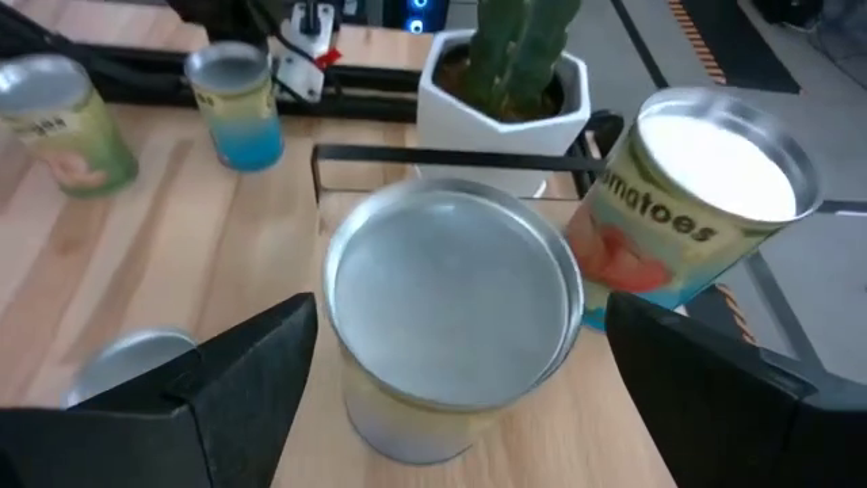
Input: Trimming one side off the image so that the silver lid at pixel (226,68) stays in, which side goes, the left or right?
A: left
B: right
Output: B
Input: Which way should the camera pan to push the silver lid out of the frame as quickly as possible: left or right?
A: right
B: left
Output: A
